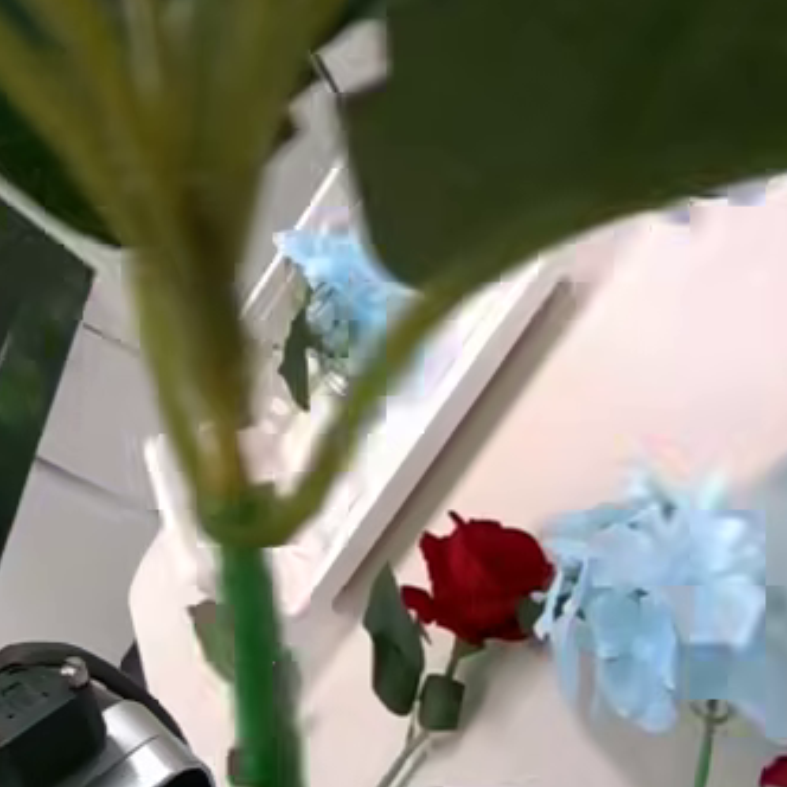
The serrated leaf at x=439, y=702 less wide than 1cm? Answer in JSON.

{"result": false}

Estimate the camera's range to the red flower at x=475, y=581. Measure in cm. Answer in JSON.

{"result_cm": 51.6}

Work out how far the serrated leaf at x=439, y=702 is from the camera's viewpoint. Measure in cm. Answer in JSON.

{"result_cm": 54.5}

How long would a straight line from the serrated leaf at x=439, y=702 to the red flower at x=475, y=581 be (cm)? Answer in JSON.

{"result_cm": 8.5}

